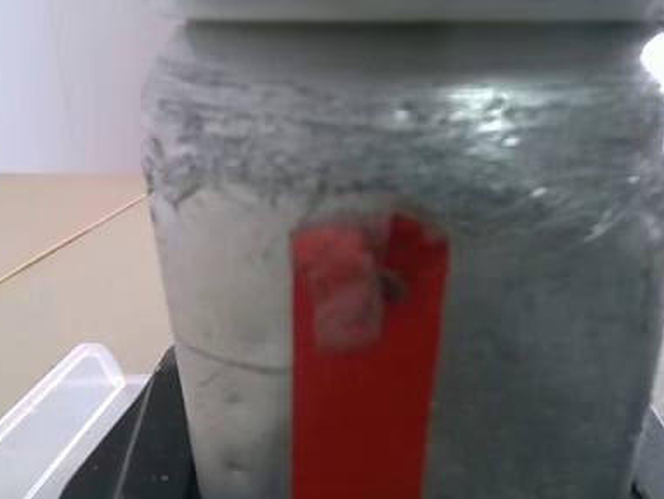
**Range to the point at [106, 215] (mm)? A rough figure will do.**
Its depth is about 575 millimetres.

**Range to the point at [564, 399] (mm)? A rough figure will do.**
Its depth is about 55 millimetres.

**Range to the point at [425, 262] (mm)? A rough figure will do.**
Its depth is about 58 millimetres.

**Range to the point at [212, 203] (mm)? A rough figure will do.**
Its depth is about 61 millimetres.

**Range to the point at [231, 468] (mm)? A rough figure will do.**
Its depth is about 58 millimetres.

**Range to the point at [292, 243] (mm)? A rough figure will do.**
Its depth is about 59 millimetres.

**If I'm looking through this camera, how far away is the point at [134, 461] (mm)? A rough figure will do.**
Approximately 64 millimetres.

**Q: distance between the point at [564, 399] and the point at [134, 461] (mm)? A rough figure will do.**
Roughly 40 millimetres in a straight line.

